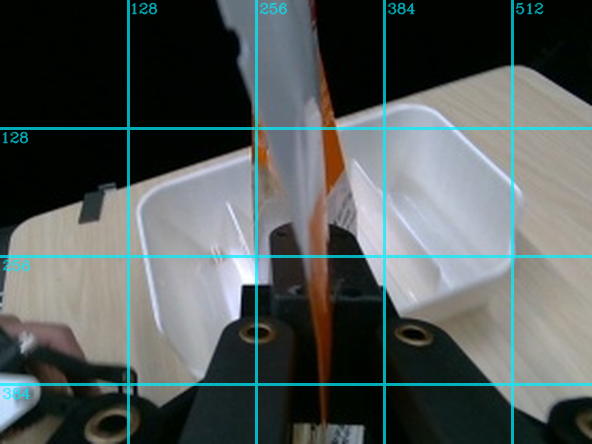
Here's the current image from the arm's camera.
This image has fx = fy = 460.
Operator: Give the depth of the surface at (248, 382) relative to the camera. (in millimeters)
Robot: 60
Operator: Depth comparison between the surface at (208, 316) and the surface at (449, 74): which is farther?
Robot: surface at (449, 74)
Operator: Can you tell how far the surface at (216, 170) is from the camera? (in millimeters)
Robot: 337
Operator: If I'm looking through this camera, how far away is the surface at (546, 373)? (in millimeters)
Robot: 303
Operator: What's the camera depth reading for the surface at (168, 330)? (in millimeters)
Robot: 267
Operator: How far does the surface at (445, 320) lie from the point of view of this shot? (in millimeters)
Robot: 334
